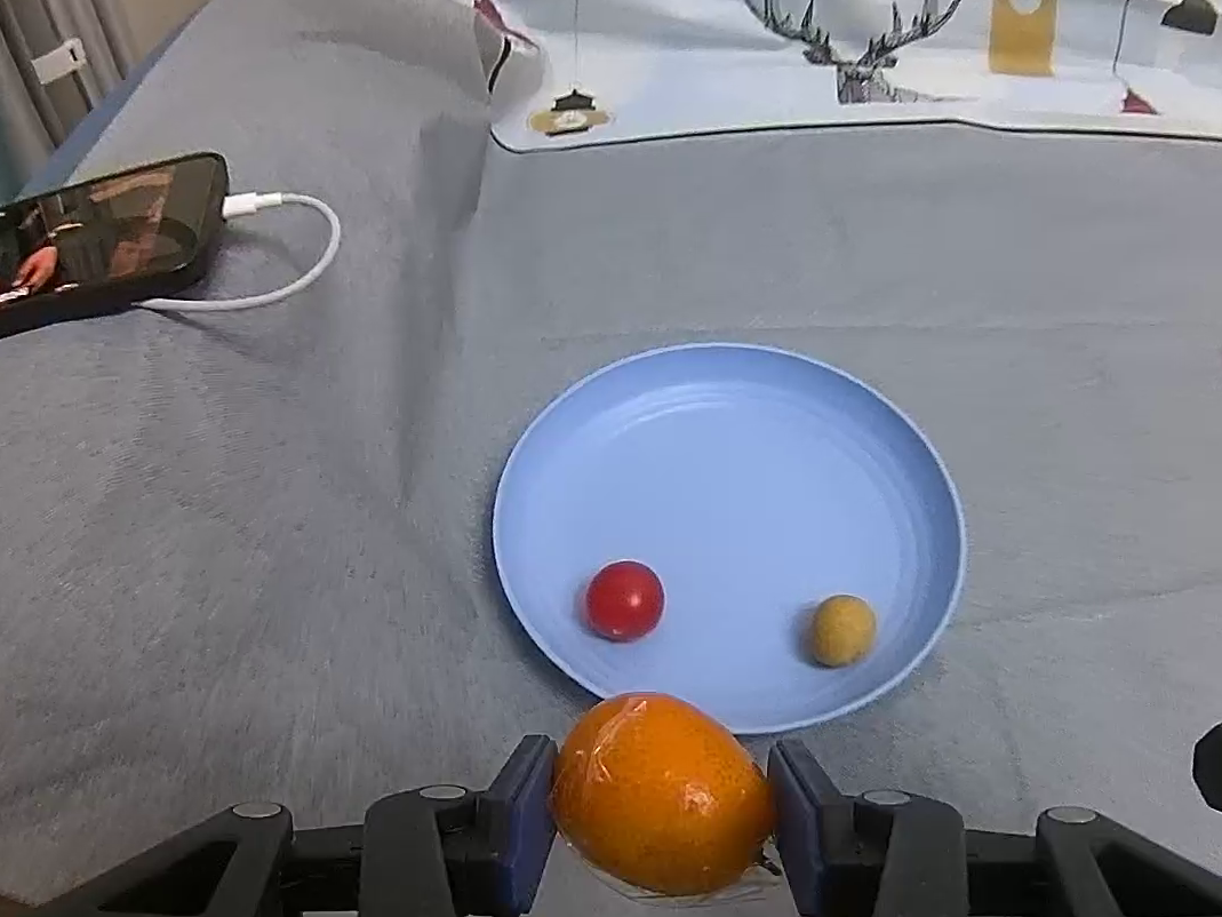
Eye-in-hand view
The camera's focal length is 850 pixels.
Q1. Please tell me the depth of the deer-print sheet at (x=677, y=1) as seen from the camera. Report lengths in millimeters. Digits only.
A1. 583

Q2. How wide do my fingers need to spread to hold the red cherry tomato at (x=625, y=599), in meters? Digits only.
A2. 0.031

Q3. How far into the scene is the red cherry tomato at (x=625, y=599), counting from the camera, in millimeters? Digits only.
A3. 333

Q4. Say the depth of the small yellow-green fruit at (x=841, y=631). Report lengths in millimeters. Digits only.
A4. 332

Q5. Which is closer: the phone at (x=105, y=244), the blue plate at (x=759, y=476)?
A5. phone

